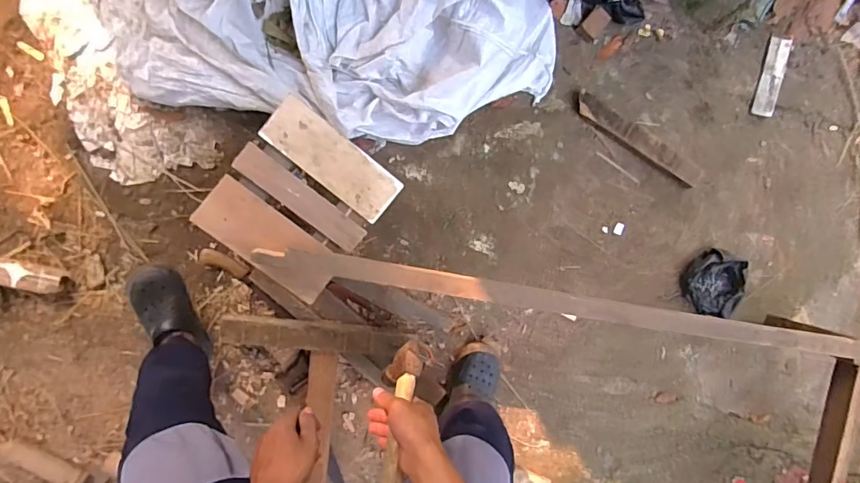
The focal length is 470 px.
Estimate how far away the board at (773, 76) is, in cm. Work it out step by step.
Edge pixels: (782, 37), (760, 116)
Actual span ≈ 21.4 cm
Span in pixels = √((782 - 760)² + (116 - 37)²) = 82 px
Depth = focal length · actual span / span in pixels = 470 · 21.4 / 82 = 122.7 cm
